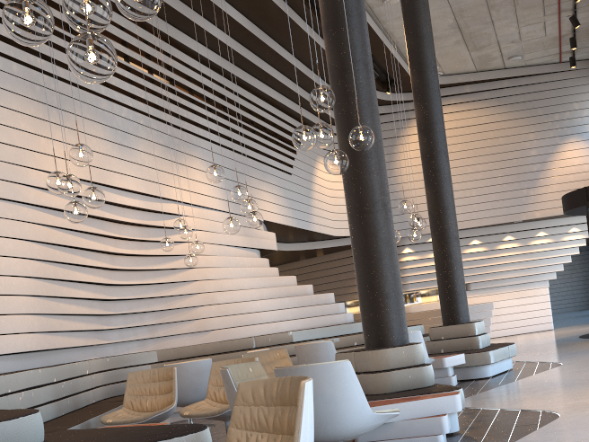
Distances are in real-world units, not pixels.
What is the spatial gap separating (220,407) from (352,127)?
267 centimetres

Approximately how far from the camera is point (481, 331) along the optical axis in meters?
10.5

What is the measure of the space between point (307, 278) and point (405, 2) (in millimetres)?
11286

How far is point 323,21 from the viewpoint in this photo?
6853 mm

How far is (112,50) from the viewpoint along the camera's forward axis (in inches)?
112

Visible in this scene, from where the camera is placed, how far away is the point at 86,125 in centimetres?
923

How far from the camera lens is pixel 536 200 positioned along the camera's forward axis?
1845 cm

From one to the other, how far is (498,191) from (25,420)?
16.0 m

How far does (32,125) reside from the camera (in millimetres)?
8281

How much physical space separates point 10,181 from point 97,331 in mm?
2788

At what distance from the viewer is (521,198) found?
1849cm

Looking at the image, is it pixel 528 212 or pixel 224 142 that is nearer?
pixel 224 142

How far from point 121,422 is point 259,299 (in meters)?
5.31

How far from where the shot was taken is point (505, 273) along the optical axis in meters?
19.6

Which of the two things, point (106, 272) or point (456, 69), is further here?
point (456, 69)

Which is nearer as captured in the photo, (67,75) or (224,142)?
(67,75)

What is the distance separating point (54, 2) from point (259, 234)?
5.49 m

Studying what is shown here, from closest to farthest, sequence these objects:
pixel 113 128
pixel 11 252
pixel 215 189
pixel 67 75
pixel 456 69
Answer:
pixel 11 252 → pixel 67 75 → pixel 113 128 → pixel 215 189 → pixel 456 69

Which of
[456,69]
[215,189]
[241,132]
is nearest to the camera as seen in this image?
[215,189]

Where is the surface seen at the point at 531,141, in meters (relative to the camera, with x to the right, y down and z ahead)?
(5.48, -1.82, 18.62)

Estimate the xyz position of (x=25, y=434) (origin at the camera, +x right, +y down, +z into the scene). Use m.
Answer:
(-1.31, 1.03, 3.79)

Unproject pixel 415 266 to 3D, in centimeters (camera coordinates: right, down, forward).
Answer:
(292, 109, 1912)

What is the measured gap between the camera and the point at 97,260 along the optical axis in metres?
9.45
